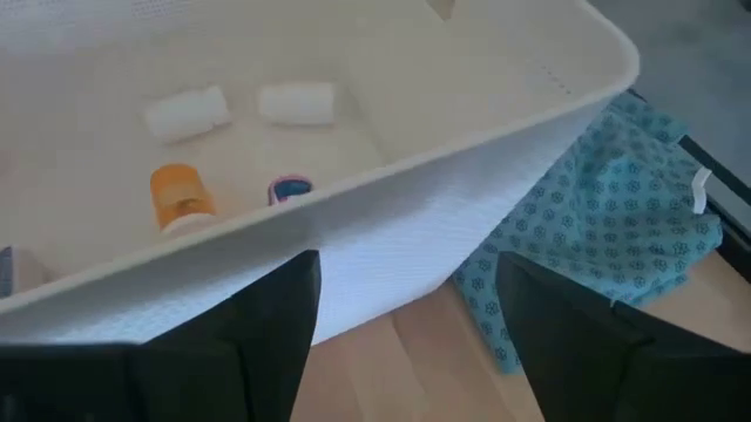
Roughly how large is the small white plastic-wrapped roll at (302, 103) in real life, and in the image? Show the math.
True size ≈ 7.0 cm
Edges: (258, 103), (333, 103)
Apparent size = 333 − 258 = 75 px
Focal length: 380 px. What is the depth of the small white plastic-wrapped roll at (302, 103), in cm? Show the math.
Depth = focal length × true size / apparent size = 380 × 7.0 / 75 = 35.5 cm
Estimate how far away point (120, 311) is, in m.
0.103
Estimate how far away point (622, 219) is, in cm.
30.7
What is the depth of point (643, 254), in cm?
28.2
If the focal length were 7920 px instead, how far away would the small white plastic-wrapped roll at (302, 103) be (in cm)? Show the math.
Depth = focal length × true size / apparent size = 7920 × 7.0 / 75 = 739.2 cm
